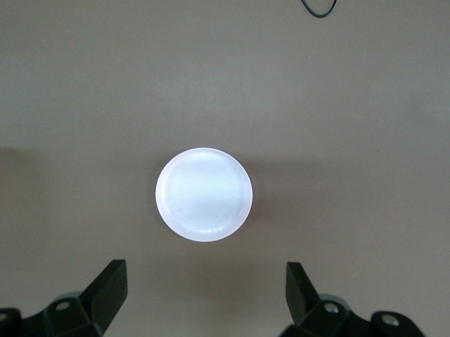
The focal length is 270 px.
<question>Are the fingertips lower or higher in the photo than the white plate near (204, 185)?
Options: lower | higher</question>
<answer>lower</answer>
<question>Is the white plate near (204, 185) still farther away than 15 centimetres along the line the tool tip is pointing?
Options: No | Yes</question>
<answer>Yes</answer>
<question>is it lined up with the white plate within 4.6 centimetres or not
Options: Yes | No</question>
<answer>Yes</answer>
